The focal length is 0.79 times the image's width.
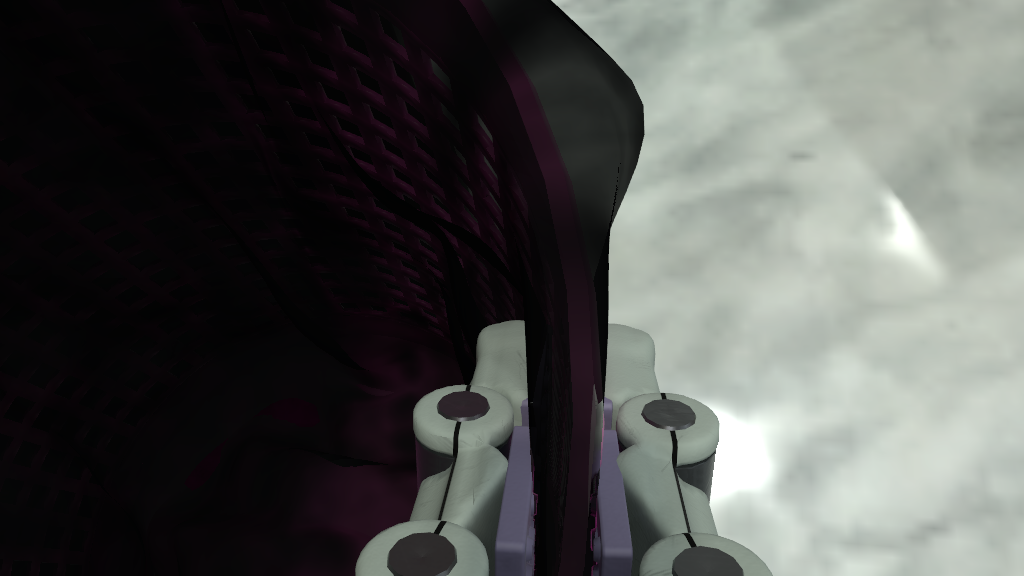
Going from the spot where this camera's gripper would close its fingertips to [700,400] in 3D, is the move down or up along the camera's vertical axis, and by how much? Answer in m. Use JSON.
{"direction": "down", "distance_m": 0.034}

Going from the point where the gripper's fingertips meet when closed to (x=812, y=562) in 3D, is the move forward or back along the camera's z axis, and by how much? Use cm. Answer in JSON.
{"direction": "forward", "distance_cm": 24.1}

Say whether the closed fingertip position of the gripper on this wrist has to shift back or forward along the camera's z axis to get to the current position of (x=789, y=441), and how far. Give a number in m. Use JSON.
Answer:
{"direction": "forward", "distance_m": 0.265}

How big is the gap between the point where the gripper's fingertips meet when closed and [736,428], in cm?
29.4

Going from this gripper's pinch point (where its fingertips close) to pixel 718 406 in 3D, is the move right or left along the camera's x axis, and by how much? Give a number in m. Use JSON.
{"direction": "right", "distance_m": 0.096}

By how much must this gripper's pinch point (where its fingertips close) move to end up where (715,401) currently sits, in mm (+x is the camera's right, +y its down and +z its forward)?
(95, 34, 278)

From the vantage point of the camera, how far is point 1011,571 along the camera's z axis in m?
0.37

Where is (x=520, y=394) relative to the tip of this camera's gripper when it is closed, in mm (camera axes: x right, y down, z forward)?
(-7, -7, -13)

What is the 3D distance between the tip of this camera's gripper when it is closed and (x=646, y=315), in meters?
0.31

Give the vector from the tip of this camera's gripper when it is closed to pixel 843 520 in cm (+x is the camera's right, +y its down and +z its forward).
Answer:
(14.7, 8.6, 24.7)

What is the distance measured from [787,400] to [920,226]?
125 mm

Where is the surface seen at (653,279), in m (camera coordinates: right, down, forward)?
(0.078, -0.005, 0.449)

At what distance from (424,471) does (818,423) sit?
332 millimetres

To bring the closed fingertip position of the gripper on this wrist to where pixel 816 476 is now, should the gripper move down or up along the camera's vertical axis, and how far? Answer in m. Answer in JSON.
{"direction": "down", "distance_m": 0.068}

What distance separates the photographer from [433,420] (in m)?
0.12

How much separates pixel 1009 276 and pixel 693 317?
0.16 meters

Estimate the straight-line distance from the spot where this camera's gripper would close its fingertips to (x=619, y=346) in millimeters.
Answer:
17

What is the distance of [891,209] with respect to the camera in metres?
0.45

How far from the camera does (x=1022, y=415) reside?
39.4cm

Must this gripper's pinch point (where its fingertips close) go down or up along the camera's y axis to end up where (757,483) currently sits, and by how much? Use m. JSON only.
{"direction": "down", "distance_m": 0.072}
